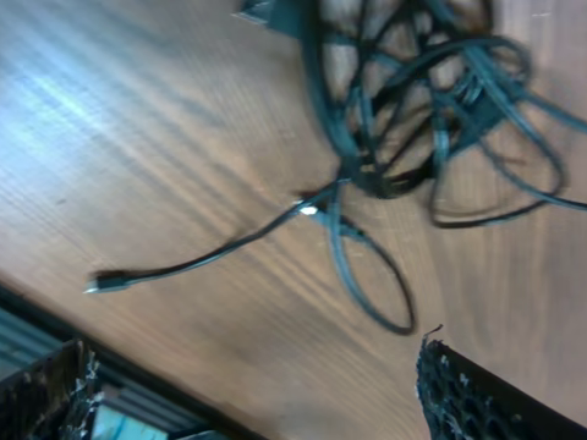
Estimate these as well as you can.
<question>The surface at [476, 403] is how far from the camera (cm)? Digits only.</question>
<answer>7.5</answer>
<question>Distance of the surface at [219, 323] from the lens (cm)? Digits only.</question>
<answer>34.3</answer>
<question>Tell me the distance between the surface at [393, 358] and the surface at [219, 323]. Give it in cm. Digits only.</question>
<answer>19.8</answer>
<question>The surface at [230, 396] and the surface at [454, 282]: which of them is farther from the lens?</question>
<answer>surface at [230, 396]</answer>
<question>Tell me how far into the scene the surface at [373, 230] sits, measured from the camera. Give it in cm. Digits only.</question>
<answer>28.5</answer>
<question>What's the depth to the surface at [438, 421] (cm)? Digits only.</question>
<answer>8.9</answer>
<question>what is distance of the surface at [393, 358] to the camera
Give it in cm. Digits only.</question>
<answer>42.9</answer>
